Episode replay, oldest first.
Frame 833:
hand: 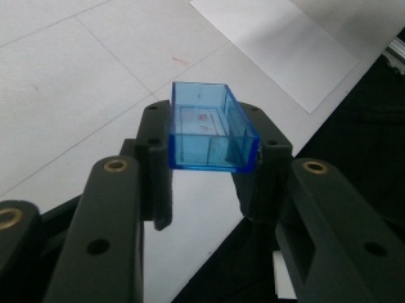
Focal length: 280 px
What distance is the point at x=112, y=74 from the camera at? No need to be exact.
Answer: 8 inches.
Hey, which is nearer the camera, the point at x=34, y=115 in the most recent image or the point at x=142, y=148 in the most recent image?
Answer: The point at x=142, y=148 in the most recent image.
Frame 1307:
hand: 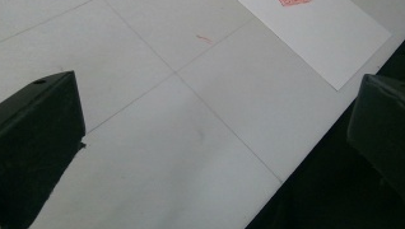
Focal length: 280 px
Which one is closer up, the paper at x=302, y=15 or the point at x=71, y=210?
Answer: The point at x=71, y=210.
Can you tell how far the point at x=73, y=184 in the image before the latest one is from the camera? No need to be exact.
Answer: 6 inches.
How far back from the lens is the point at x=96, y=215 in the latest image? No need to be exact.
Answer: 6 inches.
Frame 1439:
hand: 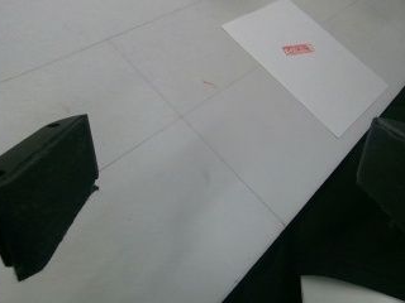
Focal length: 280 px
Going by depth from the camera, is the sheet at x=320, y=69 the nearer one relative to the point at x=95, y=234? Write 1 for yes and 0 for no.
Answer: 0
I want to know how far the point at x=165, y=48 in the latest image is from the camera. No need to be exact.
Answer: 9 inches.
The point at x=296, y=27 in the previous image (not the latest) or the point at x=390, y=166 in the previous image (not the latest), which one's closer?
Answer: The point at x=390, y=166 in the previous image (not the latest).
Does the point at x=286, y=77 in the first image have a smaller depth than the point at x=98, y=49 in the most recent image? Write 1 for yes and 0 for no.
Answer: 0
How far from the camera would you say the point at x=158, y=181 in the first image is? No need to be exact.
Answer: 3 inches.
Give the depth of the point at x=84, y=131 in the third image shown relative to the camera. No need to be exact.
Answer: 3 inches.
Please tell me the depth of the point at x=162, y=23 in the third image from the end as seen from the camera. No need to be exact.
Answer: 9 inches.
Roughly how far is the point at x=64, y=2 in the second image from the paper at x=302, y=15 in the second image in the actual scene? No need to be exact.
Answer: 8 inches.
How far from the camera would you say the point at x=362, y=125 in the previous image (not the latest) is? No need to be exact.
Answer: 3 inches.
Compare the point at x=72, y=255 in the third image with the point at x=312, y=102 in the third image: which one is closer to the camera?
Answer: The point at x=72, y=255 in the third image.
